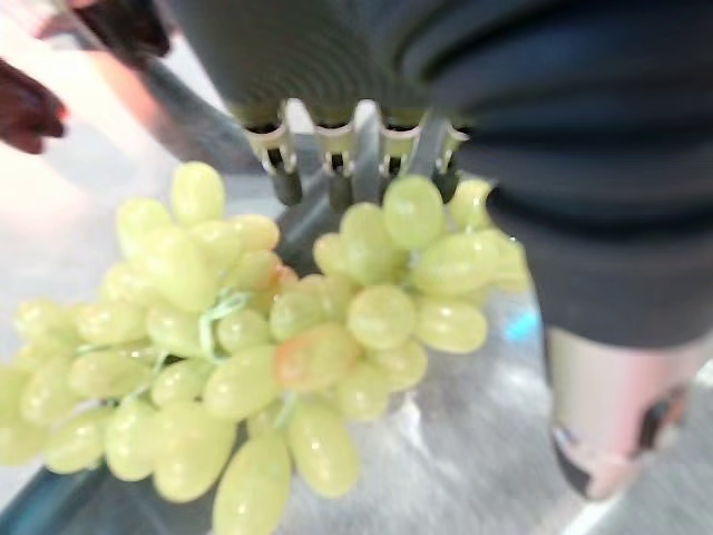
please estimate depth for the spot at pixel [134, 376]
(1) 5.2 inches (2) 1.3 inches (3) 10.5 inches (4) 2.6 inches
1
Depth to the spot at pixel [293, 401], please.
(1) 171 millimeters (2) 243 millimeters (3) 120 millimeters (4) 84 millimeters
3
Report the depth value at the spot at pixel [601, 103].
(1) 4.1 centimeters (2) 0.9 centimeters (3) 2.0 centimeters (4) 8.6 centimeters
1
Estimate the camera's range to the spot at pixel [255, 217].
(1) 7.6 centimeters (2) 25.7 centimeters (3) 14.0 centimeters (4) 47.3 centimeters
3
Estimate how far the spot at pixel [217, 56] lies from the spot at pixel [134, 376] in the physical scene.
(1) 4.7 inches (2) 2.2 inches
1
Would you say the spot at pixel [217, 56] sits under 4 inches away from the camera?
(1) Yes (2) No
1
